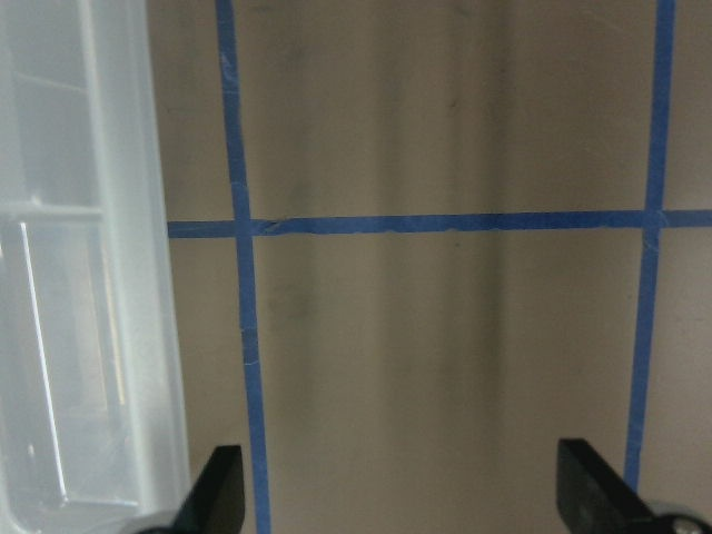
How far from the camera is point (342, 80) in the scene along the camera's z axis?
11.29 inches

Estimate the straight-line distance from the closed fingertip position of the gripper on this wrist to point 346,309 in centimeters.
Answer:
15.7

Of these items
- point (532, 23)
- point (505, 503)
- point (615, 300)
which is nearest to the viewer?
point (532, 23)

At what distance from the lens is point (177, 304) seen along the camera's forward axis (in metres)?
0.32

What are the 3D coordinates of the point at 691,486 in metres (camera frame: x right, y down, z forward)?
(0.212, 0.140, 0.327)

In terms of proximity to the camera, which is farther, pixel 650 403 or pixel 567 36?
pixel 650 403

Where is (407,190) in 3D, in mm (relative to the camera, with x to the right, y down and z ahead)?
(28, -44, 298)

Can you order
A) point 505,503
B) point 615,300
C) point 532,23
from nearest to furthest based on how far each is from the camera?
point 532,23
point 615,300
point 505,503

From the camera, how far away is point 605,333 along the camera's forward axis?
1.017 feet

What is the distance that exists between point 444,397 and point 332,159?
0.16 metres

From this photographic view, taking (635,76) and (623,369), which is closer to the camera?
(635,76)

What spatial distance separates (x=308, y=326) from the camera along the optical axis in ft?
1.03

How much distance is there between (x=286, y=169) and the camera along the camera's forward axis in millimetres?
297

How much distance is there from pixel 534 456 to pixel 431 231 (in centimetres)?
15.9

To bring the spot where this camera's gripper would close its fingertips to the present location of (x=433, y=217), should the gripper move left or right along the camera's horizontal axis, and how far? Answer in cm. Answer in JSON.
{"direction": "right", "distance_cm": 3.2}

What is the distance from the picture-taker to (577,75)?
0.28 metres

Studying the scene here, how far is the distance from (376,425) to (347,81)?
8.17 inches

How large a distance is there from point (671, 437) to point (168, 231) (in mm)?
333

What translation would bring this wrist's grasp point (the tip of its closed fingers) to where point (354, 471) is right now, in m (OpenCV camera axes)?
(-0.014, 0.074, 0.174)

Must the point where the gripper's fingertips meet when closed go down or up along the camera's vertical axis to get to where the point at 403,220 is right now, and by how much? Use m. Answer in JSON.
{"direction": "up", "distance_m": 0.085}

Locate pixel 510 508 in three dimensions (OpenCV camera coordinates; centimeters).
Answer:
(9.8, 15.7, 33.5)

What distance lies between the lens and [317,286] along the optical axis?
12.22 inches

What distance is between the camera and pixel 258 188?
300 millimetres

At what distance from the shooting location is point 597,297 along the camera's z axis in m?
0.31

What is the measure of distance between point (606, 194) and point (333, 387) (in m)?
0.20

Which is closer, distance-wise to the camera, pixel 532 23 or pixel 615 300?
pixel 532 23

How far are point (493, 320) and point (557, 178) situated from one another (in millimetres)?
90
